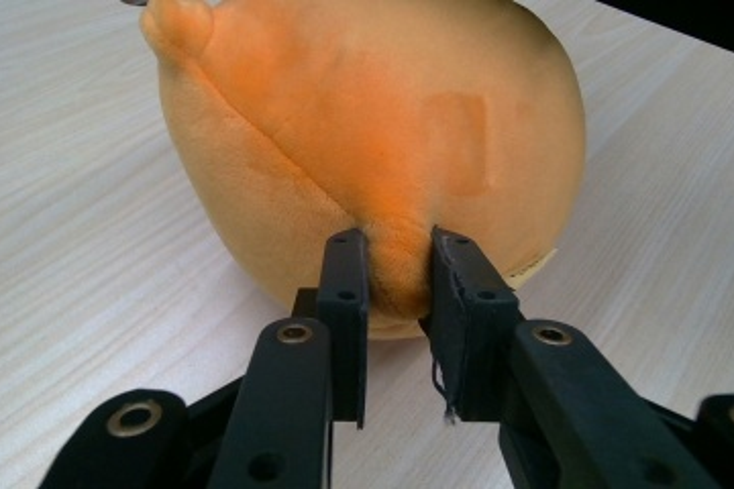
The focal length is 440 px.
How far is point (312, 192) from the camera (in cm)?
9.7
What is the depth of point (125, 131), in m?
0.240
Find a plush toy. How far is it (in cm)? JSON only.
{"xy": [378, 117], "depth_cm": 9.7}
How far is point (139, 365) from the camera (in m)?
0.162
